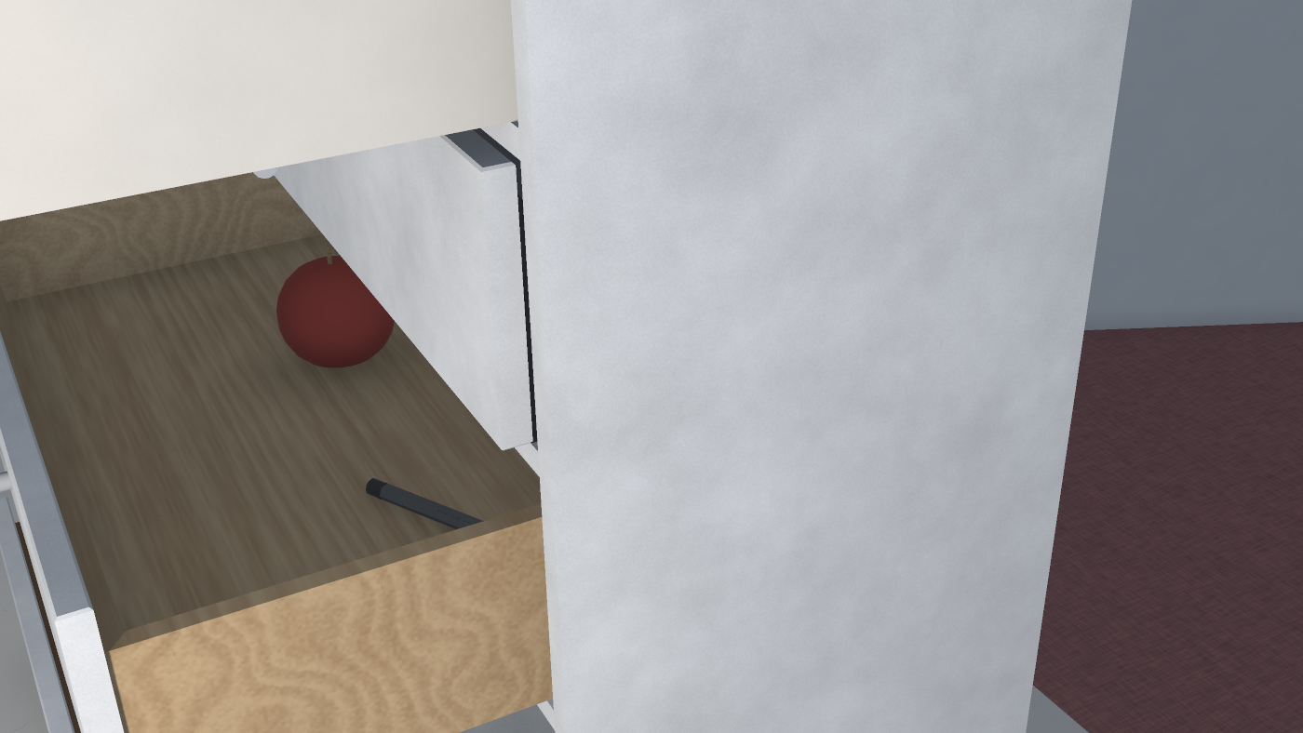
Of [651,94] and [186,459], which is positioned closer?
[651,94]

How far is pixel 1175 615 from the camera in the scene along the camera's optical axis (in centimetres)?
208.4

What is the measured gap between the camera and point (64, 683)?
84.7 cm

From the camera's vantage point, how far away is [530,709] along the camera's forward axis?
0.772m

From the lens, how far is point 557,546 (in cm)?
54.7

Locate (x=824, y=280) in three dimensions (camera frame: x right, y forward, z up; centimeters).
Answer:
(6.3, 55.2, 3.1)

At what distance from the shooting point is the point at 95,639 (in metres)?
0.492

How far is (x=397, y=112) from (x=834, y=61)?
14.9cm

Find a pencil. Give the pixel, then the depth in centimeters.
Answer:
(419, 504), 70.6 centimeters

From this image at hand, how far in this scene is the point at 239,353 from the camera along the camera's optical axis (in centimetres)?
84.9

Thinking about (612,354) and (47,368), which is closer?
(612,354)

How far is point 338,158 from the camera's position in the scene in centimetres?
63.9

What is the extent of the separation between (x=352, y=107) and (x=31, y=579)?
59.4 cm

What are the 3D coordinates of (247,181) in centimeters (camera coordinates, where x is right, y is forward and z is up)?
(-25.3, 94.8, 11.5)

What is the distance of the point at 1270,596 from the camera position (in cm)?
211.6

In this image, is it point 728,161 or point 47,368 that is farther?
point 47,368

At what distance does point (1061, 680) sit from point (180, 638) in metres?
1.649

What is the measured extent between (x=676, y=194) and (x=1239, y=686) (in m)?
1.703
